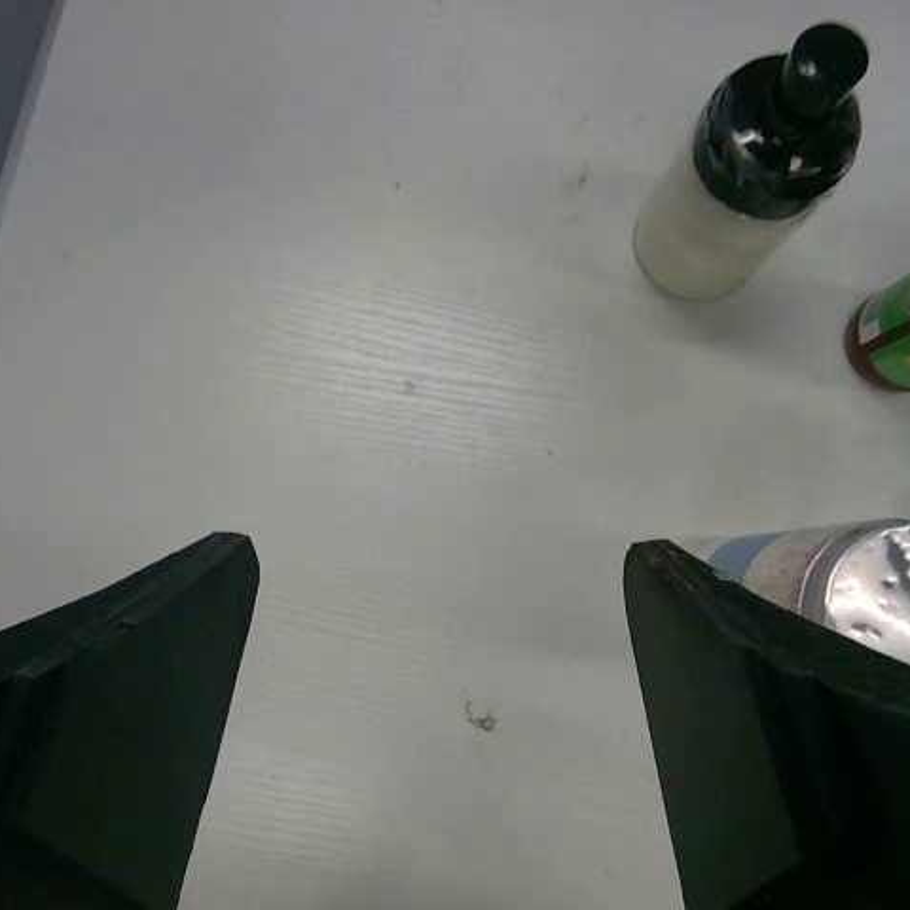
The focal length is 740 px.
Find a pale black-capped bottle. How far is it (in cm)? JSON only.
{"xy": [772, 143], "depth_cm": 26.2}
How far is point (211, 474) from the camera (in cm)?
35.3
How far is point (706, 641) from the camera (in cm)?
10.1
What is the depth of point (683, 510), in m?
0.36
